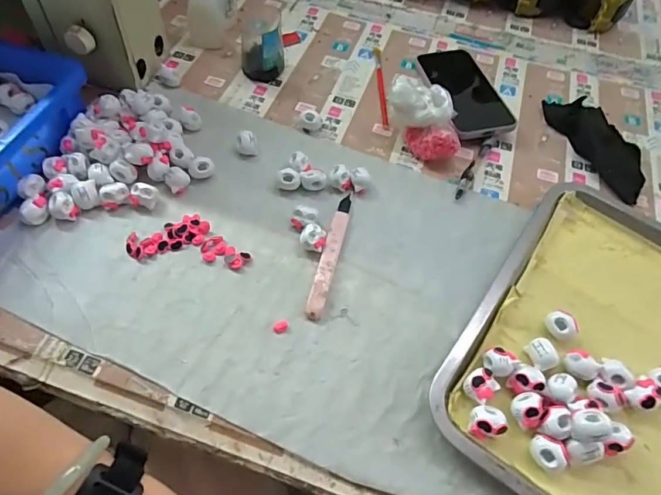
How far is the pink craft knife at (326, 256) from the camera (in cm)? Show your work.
Edge pixels: (347, 194), (310, 320)
True size across the view ≈ 12.2 cm
Apparent size = √((347 - 310)² + (320 - 194)²) = 131 px
Focal length ≈ 450 px
Depth = focal length · true size / apparent size = 450 · 12.2 / 131 = 41.9 cm
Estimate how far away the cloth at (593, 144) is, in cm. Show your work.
Edge pixels: (541, 101), (637, 199)
True size across the view ≈ 15.8 cm
Apparent size = √((637 - 541)² + (199 - 101)²) = 137 px
Depth = focal length · true size / apparent size = 450 · 15.8 / 137 = 51.9 cm
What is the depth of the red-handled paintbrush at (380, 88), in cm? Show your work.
Edge pixels: (376, 47), (385, 129)
True size across the view ≈ 10.4 cm
Apparent size = √((385 - 376)² + (129 - 47)²) = 82 px
Depth = focal length · true size / apparent size = 450 · 10.4 / 82 = 57.1 cm
